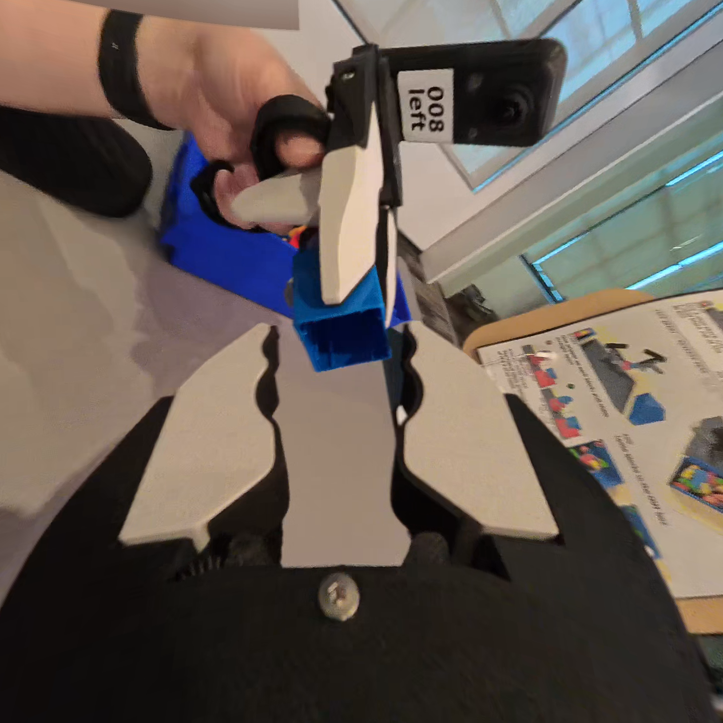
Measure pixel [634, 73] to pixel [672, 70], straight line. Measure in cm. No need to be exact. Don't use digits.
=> Twenty-eight centimetres.
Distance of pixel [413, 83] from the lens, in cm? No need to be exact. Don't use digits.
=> Eighteen centimetres.
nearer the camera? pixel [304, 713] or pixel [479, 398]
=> Pixel [304, 713].
